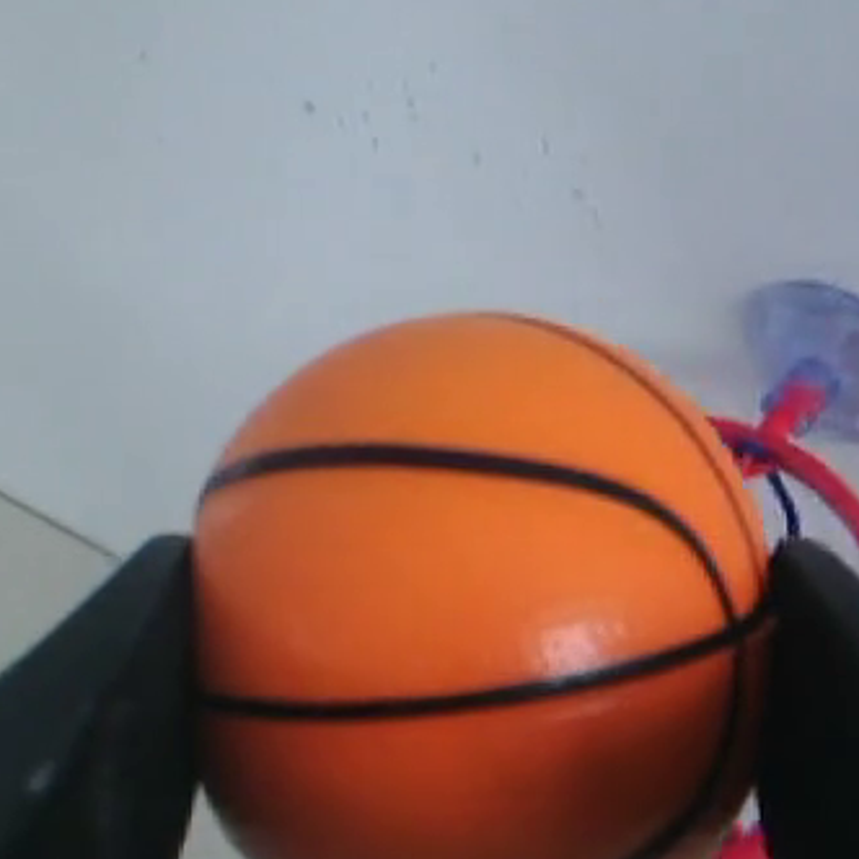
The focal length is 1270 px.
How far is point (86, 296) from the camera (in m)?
0.498
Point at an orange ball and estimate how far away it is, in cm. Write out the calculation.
Location: (485, 552)
Opposite edges: (197, 637), (761, 637)
Apparent span = 761 - 197 = 564 px
Real span ≈ 4.7 cm
Depth = focal length · real span / apparent span = 1270 · 4.7 / 564 = 10.6 cm
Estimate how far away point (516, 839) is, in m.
0.093
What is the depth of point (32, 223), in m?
0.495
